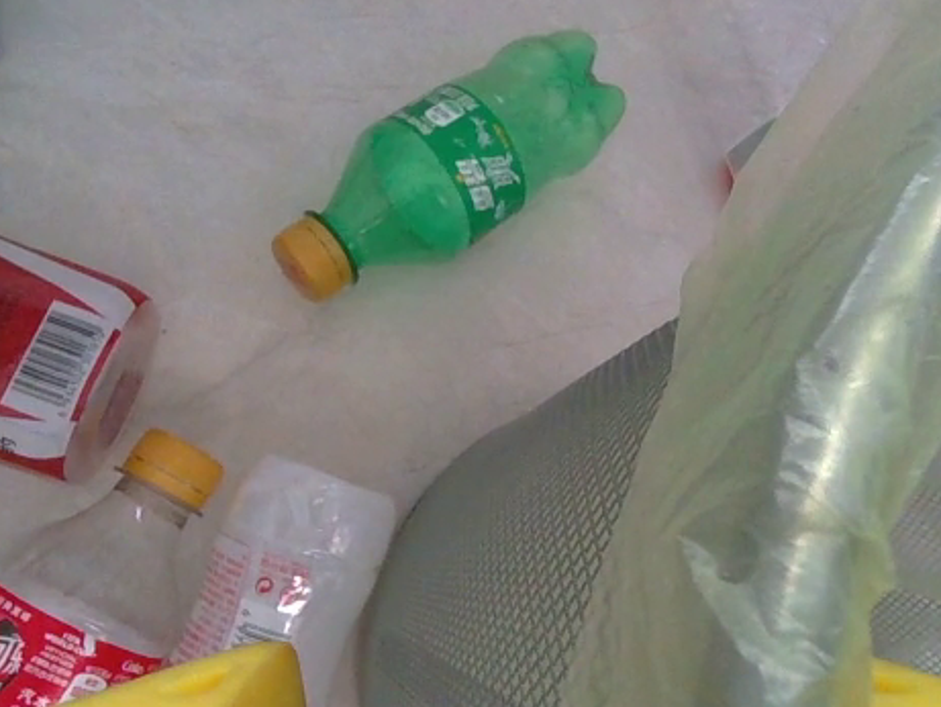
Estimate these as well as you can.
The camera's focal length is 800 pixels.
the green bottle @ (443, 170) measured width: 56 millimetres
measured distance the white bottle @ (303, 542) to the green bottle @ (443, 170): 143 millimetres
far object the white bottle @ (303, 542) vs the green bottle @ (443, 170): the green bottle
